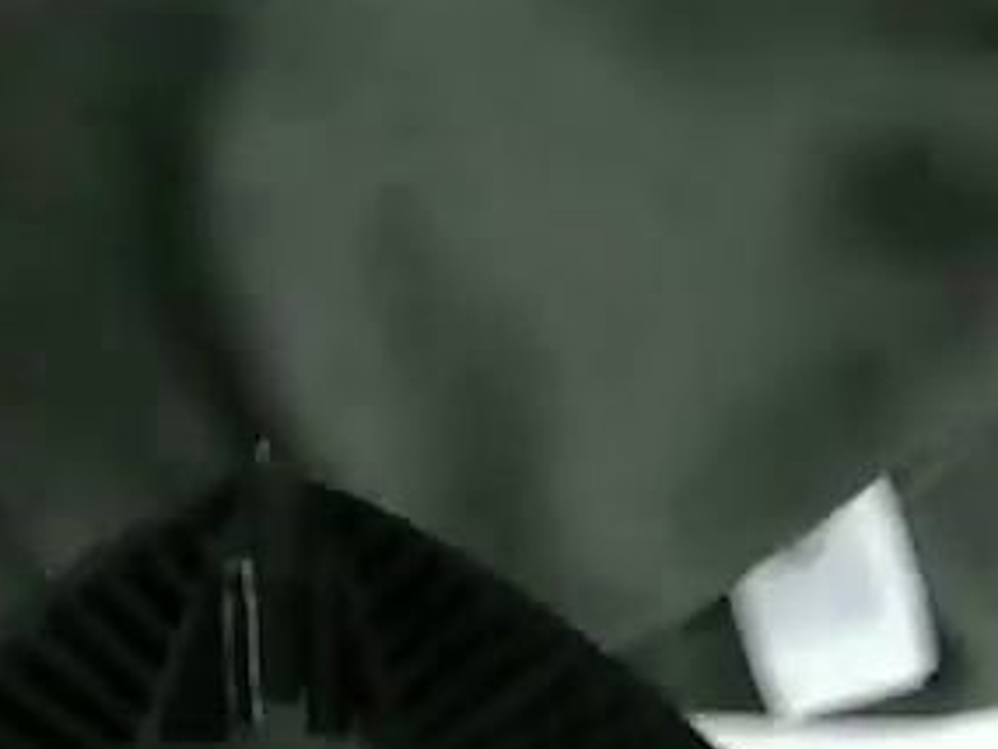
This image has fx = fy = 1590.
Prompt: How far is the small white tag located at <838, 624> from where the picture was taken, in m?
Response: 0.162 m.

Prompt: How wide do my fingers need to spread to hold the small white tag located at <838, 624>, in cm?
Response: 1.8 cm.

